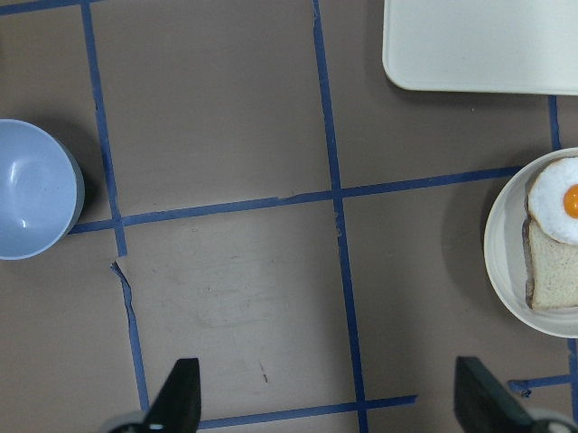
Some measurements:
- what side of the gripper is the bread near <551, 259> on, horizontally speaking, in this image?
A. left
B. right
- B. right
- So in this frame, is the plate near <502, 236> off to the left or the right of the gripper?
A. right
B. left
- A. right
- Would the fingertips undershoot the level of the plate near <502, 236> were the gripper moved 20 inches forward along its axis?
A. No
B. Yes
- A. No
